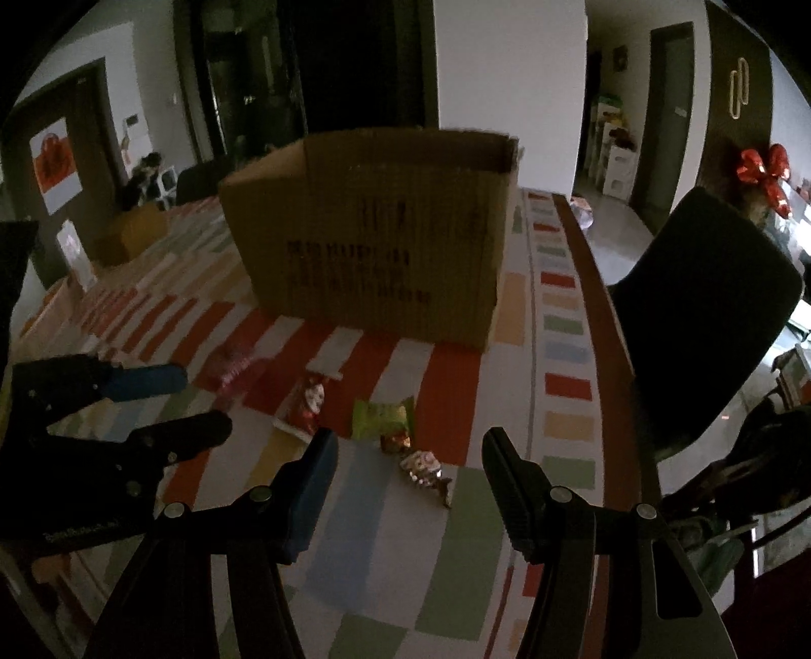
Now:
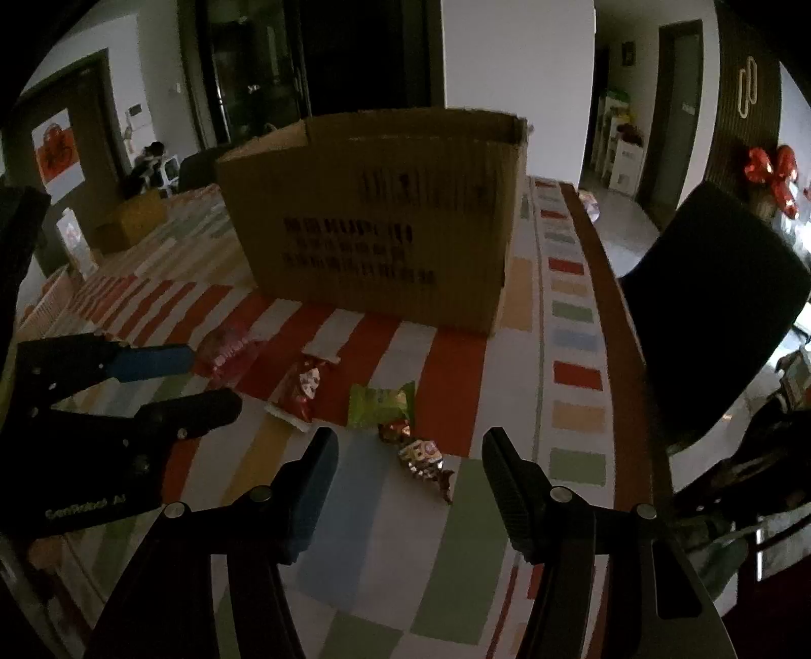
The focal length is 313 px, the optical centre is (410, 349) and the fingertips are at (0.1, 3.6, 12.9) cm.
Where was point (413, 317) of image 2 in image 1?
[412, 334]
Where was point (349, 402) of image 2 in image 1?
[353, 416]
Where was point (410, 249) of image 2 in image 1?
[407, 271]
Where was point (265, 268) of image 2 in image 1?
[268, 288]
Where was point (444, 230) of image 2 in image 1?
[439, 255]
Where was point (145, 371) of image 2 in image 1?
[140, 391]
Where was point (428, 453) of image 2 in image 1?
[428, 463]
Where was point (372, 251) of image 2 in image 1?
[371, 273]
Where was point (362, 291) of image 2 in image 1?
[362, 309]
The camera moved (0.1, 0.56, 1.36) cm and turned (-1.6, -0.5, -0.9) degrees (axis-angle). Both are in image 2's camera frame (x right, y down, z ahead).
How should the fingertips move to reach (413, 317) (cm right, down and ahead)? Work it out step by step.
In image 1: (412, 334)
Lens distortion: small
With the camera's turn undone = (412, 334) rotated by (1.6, 0.5, 0.9) degrees = (415, 325)
Shift in y = 325 − 317 = 8 px, too small to triangulate
Estimated depth ≈ 25.3 cm
Right of the camera = (x − centre x) × depth ÷ focal length = (413 − 410) × 25.3 ÷ 313 = 0.2 cm
Down from the camera = (y − centre y) × depth ÷ focal length = (317 − 349) × 25.3 ÷ 313 = -2.6 cm
From the fingertips = (right, down, depth) − fingertips = (0.2, -2.6, 25.3) − (0.1, 3.6, 12.9) = (0.1, -6.2, 12.4) cm
Would closing now pinch that exact spot? no
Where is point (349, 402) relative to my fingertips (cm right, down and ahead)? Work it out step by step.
In image 1: (353, 416)
Lens distortion: small
With the camera's turn undone = (353, 416) rotated by (1.6, 0.5, 0.9) degrees = (355, 406)
Shift in x = 355 − 349 = 6 px, too small to triangulate
Estimated depth ≈ 20.0 cm
Right of the camera = (x − centre x) × depth ÷ focal length = (349 − 410) × 20.0 ÷ 313 = -3.9 cm
Down from the camera = (y − centre y) × depth ÷ focal length = (402 − 349) × 20.0 ÷ 313 = 3.4 cm
From the fingertips = (right, down, depth) − fingertips = (-3.9, 3.4, 20.0) − (0.1, 3.6, 12.9) = (-4.0, -0.2, 7.1) cm
Would closing now pinch that exact spot? no
